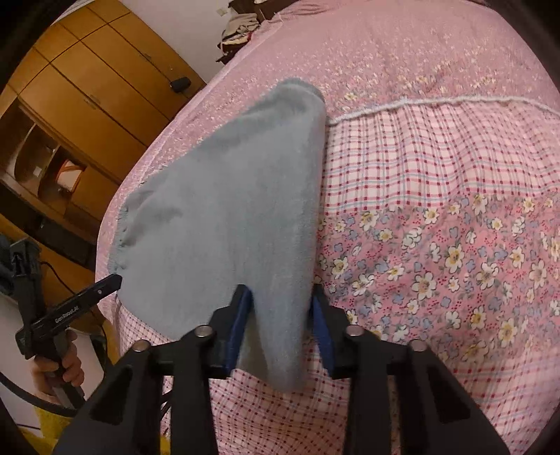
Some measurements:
Report the depth value at point [114, 272]. [inches] Just the number.
8.7
nearer the camera? point [422, 149] or point [356, 383]
point [356, 383]
If I'm looking through this camera, how far away is point [167, 215], in inches? Just the number.
7.1
What distance separates point [381, 232] from point [167, 215], in inches? Just the number.
6.8
